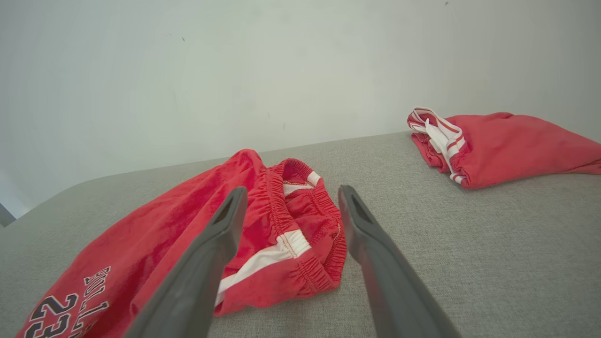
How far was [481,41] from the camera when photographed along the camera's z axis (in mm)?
473

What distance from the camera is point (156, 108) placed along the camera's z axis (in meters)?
0.615

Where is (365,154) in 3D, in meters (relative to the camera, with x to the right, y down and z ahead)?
(0.101, -0.052, 0.361)

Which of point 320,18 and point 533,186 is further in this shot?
point 320,18

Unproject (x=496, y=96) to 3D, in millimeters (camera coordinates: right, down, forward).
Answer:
(457, -212, 525)

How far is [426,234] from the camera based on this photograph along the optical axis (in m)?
0.210

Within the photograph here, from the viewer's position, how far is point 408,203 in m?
0.247

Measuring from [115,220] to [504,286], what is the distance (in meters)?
0.432

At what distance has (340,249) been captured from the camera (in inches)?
7.72

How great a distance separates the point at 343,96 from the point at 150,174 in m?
0.458

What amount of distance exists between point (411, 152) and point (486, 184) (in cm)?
12.0

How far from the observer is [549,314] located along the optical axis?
0.463ft

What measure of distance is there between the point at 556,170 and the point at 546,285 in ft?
0.545

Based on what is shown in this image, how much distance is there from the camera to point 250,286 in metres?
0.163

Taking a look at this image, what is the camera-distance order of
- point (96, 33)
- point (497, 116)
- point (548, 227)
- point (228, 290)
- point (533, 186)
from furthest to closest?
point (96, 33), point (497, 116), point (533, 186), point (548, 227), point (228, 290)

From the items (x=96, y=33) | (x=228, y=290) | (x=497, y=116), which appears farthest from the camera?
(x=96, y=33)

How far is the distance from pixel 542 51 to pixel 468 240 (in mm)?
573

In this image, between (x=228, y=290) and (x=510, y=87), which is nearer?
(x=228, y=290)

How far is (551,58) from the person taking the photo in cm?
46.8

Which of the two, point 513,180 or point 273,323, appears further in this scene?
point 513,180

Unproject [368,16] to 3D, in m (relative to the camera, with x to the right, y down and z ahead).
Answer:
(0.141, -0.360, 0.476)

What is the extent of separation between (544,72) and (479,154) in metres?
0.472

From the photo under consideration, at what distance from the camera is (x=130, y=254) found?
0.608 ft
